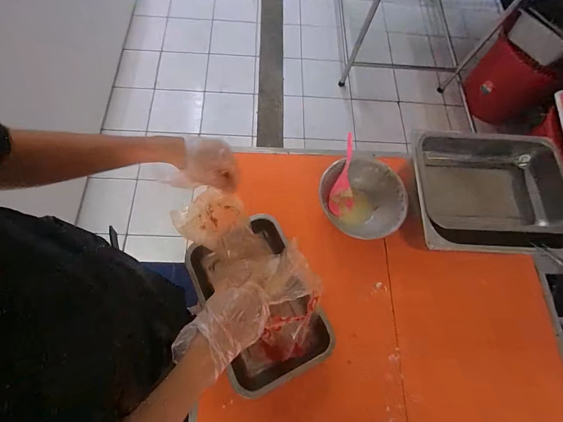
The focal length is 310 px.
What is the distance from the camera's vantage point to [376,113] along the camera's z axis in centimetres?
193.8

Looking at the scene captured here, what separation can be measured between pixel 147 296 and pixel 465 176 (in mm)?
730

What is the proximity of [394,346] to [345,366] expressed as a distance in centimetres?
11.1

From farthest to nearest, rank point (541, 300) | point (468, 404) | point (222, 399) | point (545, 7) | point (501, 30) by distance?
point (501, 30) > point (545, 7) > point (222, 399) > point (541, 300) > point (468, 404)

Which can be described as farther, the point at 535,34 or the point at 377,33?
the point at 377,33

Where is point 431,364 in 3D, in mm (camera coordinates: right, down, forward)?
(319, 330, 699)

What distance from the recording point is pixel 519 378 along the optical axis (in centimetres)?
65.3

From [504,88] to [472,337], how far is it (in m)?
1.671

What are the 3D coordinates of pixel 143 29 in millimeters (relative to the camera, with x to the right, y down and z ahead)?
(-933, -1222, 1941)

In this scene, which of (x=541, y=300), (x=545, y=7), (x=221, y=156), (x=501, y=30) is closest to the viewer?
(x=221, y=156)

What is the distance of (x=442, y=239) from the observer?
611 mm

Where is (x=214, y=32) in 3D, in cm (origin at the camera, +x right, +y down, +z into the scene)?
(-45.9, -119.7, 196.6)

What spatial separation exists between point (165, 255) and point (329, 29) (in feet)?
6.049

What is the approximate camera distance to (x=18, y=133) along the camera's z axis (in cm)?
35.9

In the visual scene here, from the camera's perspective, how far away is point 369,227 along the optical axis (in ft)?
2.392

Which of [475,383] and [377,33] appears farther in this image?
[377,33]

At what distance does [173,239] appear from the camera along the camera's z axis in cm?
147.2

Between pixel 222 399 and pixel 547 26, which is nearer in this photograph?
pixel 222 399

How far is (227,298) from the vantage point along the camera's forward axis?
452 millimetres

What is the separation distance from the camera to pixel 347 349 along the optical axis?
697 millimetres

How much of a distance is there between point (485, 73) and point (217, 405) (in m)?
2.119

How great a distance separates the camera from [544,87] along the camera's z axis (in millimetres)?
1679

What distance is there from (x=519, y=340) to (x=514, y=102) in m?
1.630
